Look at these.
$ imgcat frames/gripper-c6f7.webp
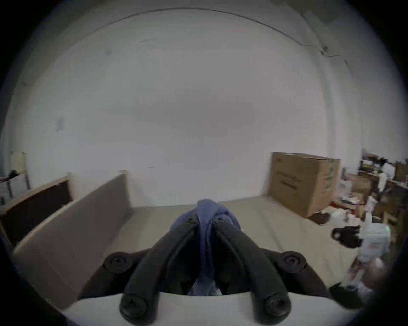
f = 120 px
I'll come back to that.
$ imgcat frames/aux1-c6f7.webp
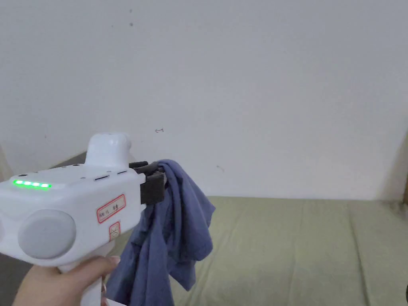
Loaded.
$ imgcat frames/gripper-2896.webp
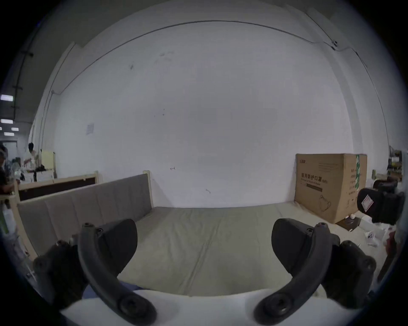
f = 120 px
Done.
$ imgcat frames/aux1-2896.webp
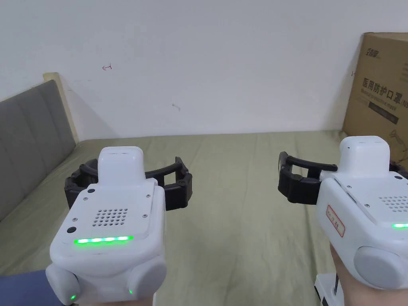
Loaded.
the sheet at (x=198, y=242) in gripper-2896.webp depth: 595 mm
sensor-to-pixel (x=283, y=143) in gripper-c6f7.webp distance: 1233 mm
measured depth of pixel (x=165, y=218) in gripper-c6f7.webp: 895 mm
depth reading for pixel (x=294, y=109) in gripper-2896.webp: 985 mm
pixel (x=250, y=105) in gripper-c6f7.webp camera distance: 1082 mm
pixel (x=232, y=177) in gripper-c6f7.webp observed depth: 1184 mm
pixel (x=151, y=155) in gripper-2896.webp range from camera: 1153 mm
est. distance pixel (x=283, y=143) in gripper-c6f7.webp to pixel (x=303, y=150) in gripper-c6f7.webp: 446 mm
